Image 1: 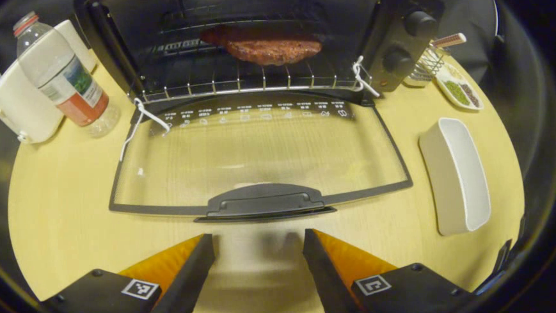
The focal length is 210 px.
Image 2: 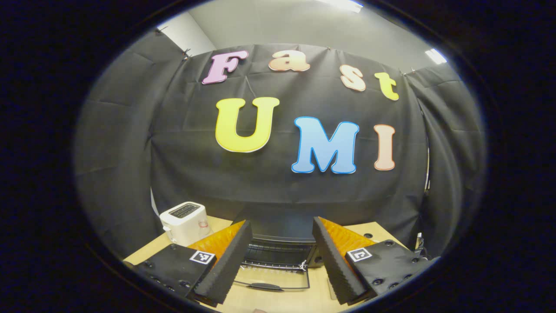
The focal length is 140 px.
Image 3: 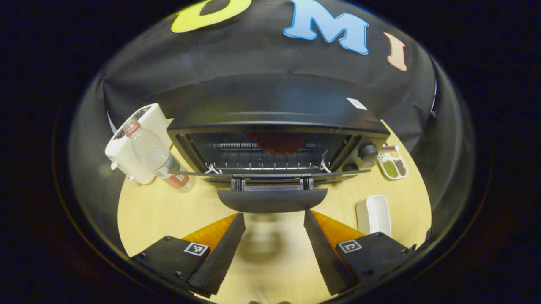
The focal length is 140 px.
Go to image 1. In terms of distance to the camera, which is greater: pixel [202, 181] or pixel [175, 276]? pixel [202, 181]
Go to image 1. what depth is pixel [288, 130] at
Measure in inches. 8.4 in
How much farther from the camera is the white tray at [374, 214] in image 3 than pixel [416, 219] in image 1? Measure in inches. 1.6 in
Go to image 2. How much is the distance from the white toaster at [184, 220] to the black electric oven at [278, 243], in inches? 14.4 in
